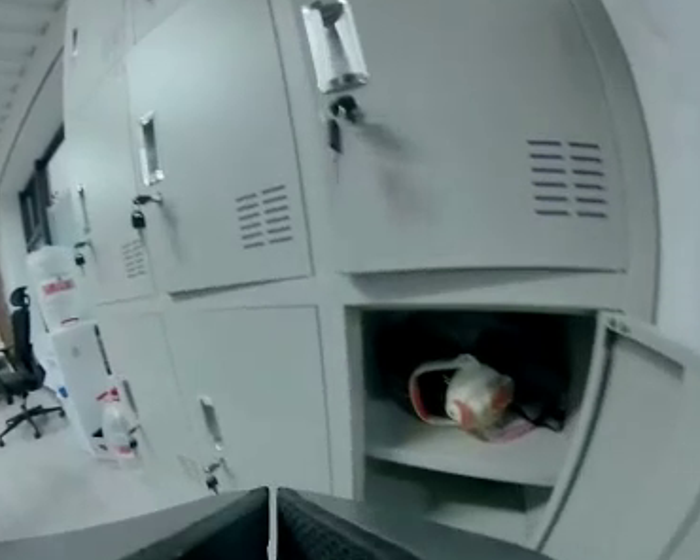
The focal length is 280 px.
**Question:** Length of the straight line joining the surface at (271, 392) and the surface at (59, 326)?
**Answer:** 172.4 centimeters.

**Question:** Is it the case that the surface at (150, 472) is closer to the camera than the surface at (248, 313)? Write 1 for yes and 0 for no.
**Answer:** 0

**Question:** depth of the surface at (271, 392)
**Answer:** 32.7 centimeters.

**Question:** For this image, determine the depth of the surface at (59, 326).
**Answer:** 110.0 centimeters.

